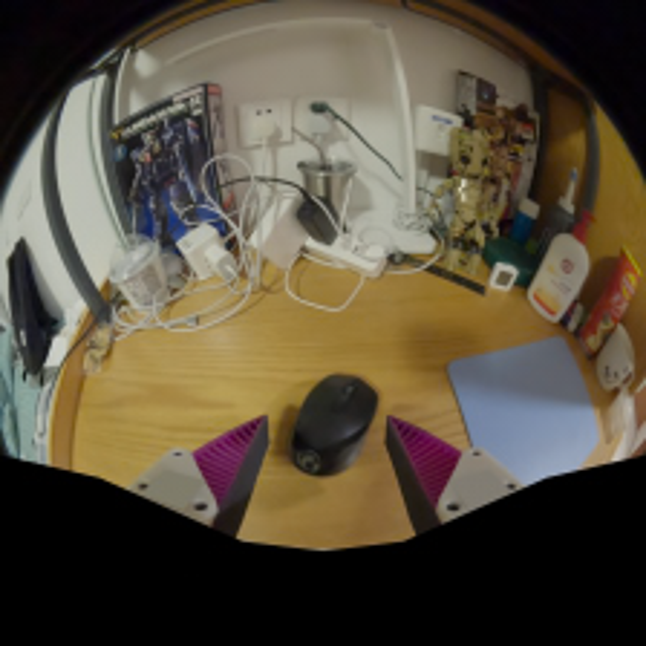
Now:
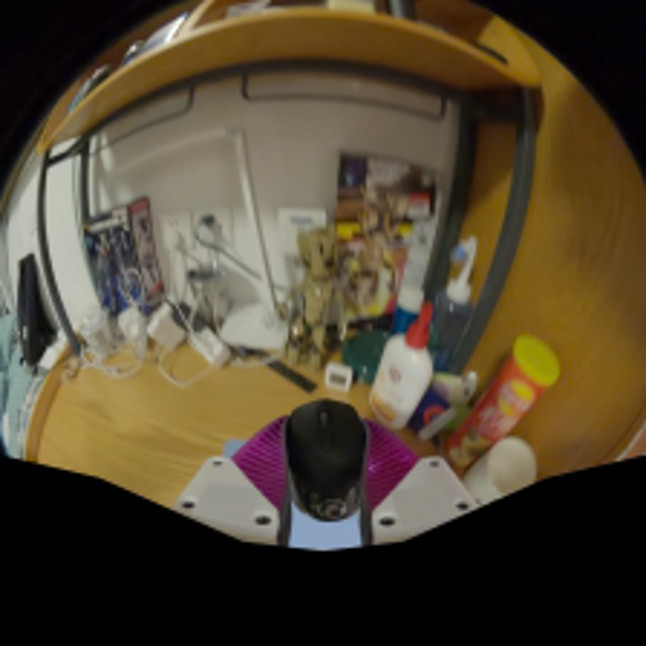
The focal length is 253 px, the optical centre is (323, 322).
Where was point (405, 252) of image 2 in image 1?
[519, 166]
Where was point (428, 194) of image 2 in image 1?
[532, 125]
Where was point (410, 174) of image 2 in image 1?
[522, 106]
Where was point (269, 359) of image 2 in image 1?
[425, 263]
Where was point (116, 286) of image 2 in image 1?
[167, 205]
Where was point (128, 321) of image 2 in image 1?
[198, 245]
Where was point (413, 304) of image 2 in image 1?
[532, 212]
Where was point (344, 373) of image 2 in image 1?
[511, 271]
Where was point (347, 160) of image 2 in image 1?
[481, 81]
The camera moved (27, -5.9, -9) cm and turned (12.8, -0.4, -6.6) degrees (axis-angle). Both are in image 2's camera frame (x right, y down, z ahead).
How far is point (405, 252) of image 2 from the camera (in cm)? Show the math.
Match in image 1: (519, 166)
Lens distortion: too large to triangulate
Estimated depth ≈ 44.3 cm
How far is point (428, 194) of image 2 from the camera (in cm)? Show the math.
Match in image 1: (532, 125)
Lens distortion: too large to triangulate
Estimated depth ≈ 37.6 cm
